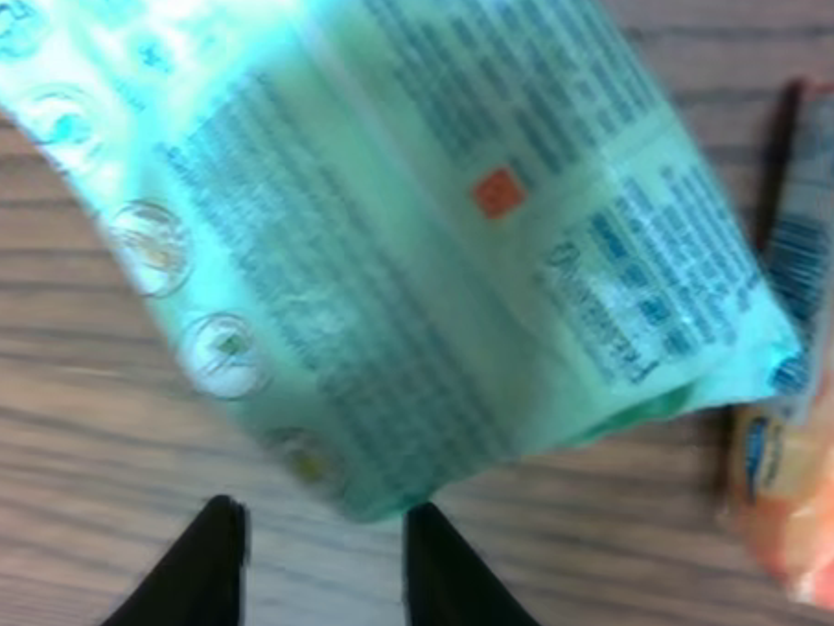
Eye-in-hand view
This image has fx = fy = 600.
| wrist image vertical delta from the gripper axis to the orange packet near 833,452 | 2.1 cm up |
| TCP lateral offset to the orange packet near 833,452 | 6.7 cm to the right |
